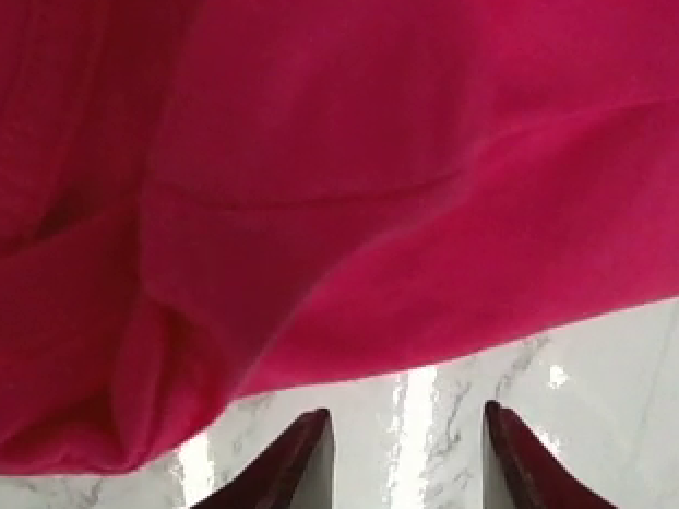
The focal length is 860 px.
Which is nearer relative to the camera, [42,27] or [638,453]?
[42,27]

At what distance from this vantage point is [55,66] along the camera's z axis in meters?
0.14

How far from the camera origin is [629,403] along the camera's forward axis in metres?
0.27

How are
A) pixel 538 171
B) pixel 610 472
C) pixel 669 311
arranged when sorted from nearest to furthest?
pixel 538 171
pixel 669 311
pixel 610 472

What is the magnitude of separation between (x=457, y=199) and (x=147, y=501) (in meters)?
0.10

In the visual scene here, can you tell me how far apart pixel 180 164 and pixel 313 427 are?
1.84 inches

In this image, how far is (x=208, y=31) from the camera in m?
0.14

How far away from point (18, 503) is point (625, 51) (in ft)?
0.53

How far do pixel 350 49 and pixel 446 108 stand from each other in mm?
25

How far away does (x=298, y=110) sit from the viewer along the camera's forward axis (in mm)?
147

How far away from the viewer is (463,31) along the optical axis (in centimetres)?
16.0

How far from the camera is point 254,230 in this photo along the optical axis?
0.15 metres

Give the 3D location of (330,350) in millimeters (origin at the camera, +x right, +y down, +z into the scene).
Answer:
(-2, 21, 188)

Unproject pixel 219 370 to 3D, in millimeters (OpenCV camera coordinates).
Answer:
(-22, 22, 160)

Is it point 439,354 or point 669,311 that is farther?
point 669,311

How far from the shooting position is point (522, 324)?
208 mm

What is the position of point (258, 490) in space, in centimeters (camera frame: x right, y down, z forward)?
(-1.0, 2.9, 10.5)

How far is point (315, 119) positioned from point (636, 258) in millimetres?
108

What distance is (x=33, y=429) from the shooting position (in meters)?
0.15

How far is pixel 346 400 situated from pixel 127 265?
0.08 metres

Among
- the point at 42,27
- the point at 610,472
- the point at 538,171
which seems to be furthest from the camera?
the point at 610,472

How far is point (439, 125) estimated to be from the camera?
0.16m

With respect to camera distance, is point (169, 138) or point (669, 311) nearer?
point (169, 138)
